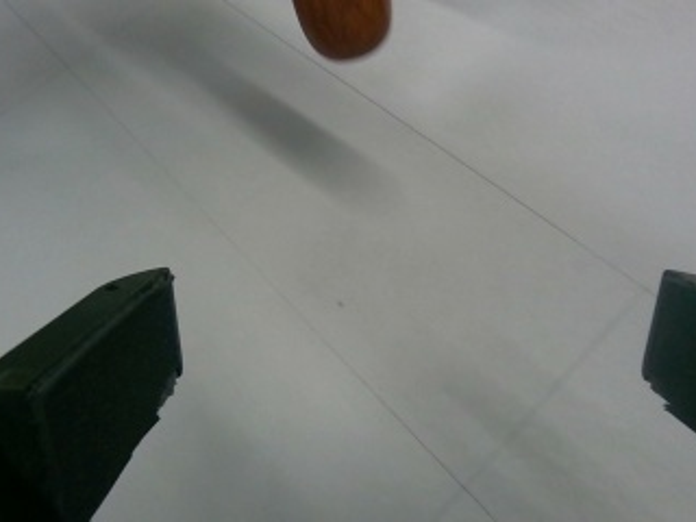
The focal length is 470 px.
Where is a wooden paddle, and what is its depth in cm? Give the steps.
Position in the image: (342, 25)
Edge pixels: (303, 30), (388, 30)
Apparent size = 388 - 303 = 85 px
Physical size: about 2.7 cm
Depth = focal length * physical size / apparent size = 470 * 2.7 / 85 = 14.9 cm
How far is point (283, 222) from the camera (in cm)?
20.4
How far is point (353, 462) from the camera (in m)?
0.159
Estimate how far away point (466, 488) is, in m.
0.150
